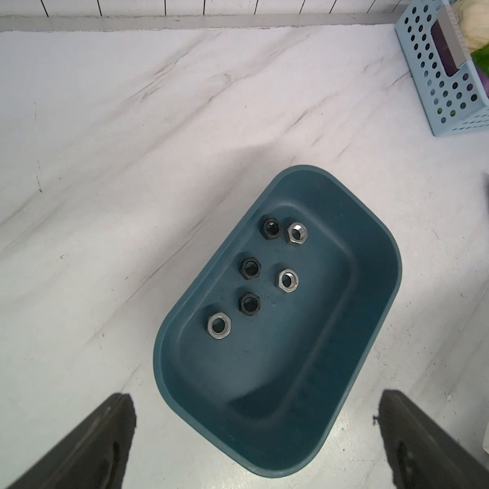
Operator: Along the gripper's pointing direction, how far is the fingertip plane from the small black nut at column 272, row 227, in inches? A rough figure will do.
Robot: about 9 in
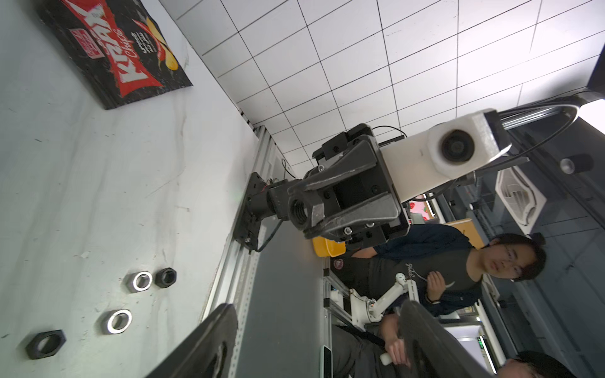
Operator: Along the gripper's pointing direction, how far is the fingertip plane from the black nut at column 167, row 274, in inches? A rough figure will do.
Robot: about 7 in
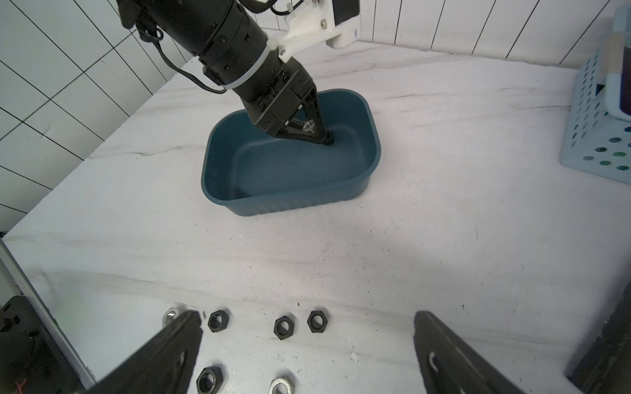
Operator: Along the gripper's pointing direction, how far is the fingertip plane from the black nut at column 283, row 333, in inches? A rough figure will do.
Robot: about 4 in
